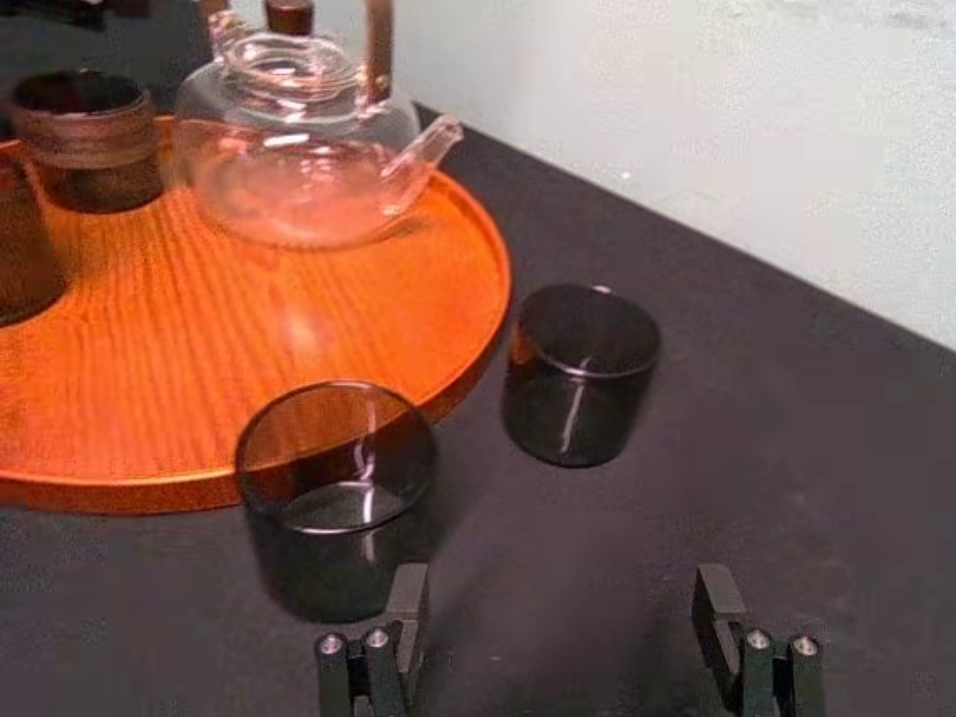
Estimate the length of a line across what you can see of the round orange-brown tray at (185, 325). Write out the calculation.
True size ~ 22.0 cm
Edge pixels: (49, 309), (493, 343)
Size in pixels = sqrt((493 - 49)**2 + (343 - 309)**2) = 445 px
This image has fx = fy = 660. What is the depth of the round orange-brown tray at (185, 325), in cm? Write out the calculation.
Distance from the camera = focal length * true size / size in pixels = 660 * 22.0 / 445 = 32.6 cm
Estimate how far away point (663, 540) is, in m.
0.28
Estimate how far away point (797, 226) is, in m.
0.47
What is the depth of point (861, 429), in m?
0.36
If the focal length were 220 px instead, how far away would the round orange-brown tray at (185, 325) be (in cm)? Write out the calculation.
Distance from the camera = focal length * true size / size in pixels = 220 * 22.0 / 445 = 10.9 cm
